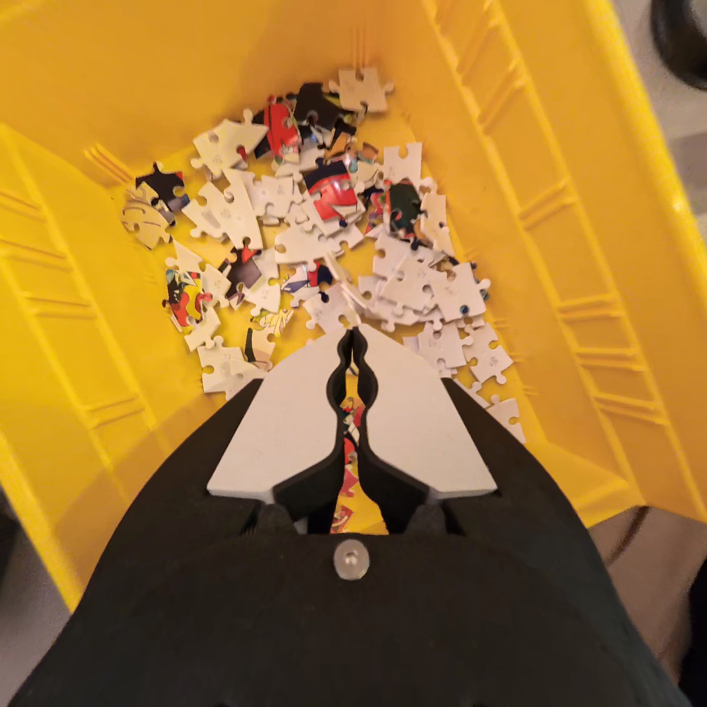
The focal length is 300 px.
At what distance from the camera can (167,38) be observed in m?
0.128

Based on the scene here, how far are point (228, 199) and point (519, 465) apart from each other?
0.194m

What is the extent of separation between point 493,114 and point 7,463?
0.213m

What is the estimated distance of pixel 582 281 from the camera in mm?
122

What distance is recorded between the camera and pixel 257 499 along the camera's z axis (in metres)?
0.062

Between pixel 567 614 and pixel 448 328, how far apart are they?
0.150 metres

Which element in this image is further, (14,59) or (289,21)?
(289,21)

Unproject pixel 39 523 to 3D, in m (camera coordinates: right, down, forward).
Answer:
(-0.093, 0.051, 0.088)

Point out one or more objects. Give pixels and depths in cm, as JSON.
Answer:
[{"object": "yellow bin", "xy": [535, 191], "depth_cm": 12.4}]

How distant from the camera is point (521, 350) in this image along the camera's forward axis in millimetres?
176

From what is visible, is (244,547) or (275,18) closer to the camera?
(244,547)

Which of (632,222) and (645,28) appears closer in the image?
(632,222)

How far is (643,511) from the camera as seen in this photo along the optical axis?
0.212m

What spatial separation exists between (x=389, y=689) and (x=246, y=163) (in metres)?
0.220

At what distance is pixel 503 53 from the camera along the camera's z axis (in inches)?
4.36

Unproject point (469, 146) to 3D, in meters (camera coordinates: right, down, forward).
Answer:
(0.057, -0.101, 0.145)

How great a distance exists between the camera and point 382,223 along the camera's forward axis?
178mm

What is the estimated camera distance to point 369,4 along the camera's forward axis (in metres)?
0.147
